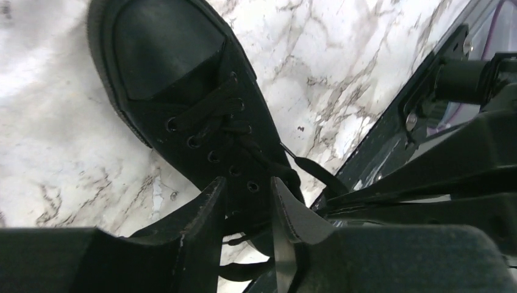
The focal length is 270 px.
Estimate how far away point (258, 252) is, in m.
0.28
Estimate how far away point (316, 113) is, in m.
0.28
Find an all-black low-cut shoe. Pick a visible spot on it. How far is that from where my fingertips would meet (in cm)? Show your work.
Where the fingertips would meet: at (248, 183), depth: about 14.9 cm
All-black low-cut shoe: at (178, 76), depth: about 13.7 cm
Forward = object depth - fingertip depth = 13.7 - 14.9 = -1.2 cm
Right of the fingertips: about -3.6 cm
Down from the fingertips: about -5.7 cm
Straight-line distance = sqrt(forward^2 + right^2 + down^2) = sqrt((-1.2)^2 + (-3.6)^2 + (-5.7)^2) = 6.8 cm
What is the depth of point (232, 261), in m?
0.27
